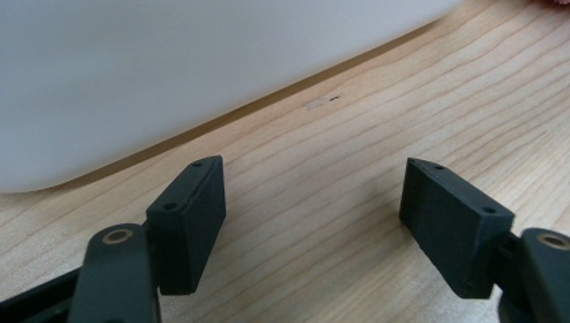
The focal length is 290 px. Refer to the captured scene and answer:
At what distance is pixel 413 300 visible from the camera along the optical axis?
9.2 centimetres

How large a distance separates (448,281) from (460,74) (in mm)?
109

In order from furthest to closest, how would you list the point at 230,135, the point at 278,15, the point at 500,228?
the point at 230,135 > the point at 278,15 > the point at 500,228

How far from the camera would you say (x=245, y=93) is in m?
0.113

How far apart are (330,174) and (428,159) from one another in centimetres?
4.1

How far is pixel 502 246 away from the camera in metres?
0.062

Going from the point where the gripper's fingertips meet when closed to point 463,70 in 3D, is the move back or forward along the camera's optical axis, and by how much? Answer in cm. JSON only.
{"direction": "forward", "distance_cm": 2.9}

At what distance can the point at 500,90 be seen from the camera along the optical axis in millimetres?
136

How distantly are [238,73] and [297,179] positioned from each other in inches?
1.76

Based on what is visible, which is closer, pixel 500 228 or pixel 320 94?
pixel 500 228

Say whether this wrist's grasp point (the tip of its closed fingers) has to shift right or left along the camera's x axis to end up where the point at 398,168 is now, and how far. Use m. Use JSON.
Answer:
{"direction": "right", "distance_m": 0.035}

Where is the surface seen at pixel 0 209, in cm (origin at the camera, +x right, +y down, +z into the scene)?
(-10.4, 1.7, 10.6)

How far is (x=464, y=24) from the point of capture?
0.525 ft

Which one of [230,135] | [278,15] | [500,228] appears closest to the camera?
[500,228]

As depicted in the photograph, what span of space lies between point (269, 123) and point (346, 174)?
0.039 meters

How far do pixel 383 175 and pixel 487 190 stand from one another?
39 millimetres

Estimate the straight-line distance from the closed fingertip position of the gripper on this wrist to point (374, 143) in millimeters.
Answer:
32

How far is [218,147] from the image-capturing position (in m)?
0.120

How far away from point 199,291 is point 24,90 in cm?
7.3

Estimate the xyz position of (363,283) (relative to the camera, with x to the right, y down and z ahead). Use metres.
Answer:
(0.025, 0.039, 0.094)

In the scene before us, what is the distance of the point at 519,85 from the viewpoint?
138 millimetres

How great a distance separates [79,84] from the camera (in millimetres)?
77

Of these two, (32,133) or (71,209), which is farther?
(71,209)

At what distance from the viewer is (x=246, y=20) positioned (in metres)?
0.087

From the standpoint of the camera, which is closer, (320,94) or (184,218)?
(184,218)

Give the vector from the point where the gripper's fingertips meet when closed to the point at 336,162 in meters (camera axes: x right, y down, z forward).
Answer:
(0.011, -0.007, 0.003)

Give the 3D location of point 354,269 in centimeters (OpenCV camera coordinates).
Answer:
(2.3, 3.6, 9.7)
